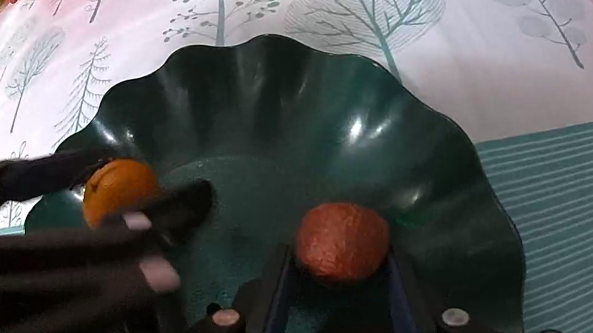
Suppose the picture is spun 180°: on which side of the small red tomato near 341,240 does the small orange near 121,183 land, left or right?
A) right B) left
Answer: A
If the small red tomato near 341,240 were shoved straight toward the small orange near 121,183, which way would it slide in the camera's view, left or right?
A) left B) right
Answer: A
